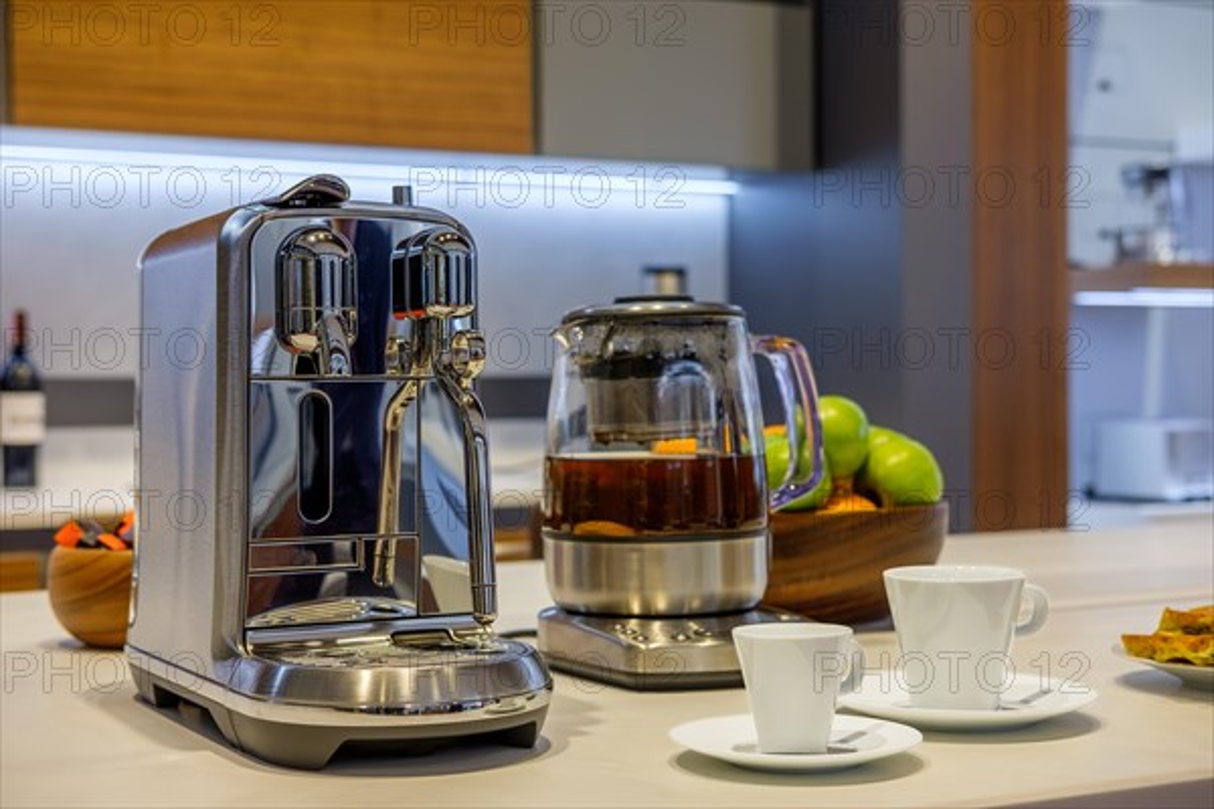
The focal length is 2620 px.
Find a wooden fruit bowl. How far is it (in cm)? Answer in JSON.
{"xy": [848, 559], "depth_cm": 183.9}
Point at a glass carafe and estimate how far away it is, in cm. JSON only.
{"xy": [668, 456], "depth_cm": 170.2}
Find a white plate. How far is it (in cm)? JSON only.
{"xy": [960, 718], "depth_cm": 148.3}
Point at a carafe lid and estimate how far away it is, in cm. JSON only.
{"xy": [652, 310], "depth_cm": 170.8}
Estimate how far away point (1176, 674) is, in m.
1.614
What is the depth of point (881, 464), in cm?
189.3
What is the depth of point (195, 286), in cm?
155.9
